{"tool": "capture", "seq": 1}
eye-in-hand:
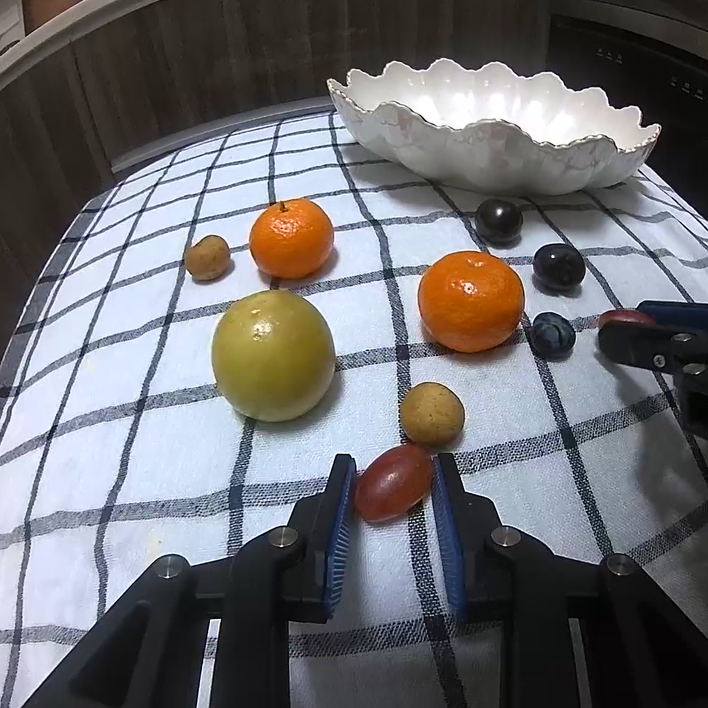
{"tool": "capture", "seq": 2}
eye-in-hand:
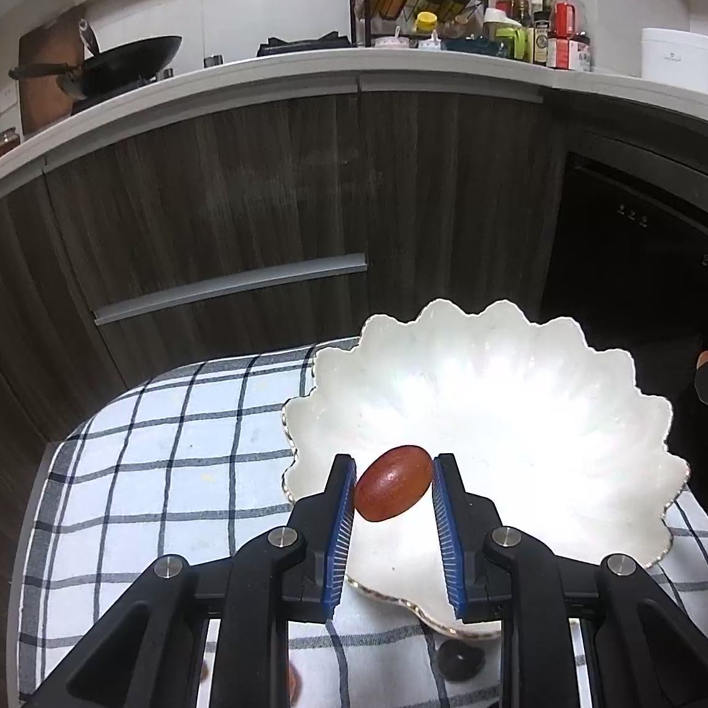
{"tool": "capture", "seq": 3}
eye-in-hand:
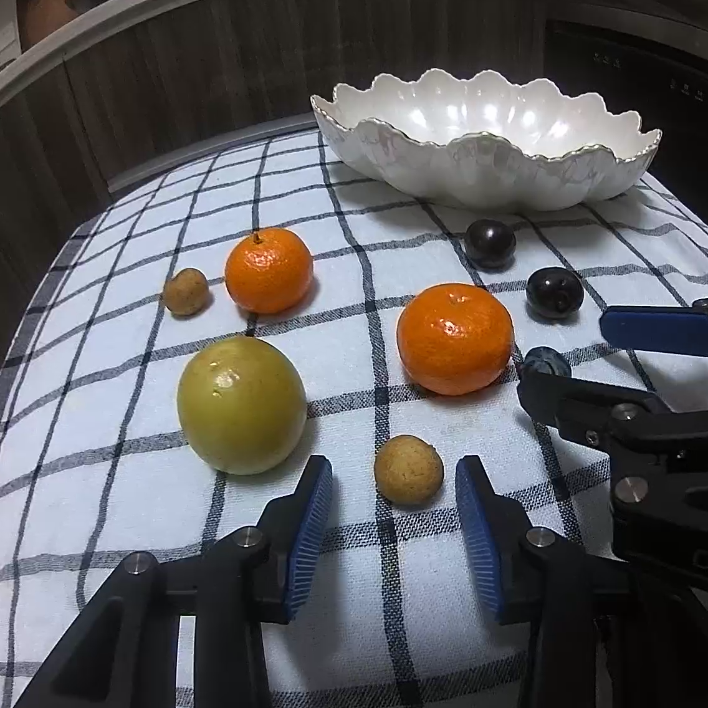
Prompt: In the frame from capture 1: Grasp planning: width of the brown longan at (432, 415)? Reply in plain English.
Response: 22 millimeters

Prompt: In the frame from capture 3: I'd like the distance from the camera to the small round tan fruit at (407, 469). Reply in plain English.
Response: The camera is 113 millimeters from the small round tan fruit at (407, 469).

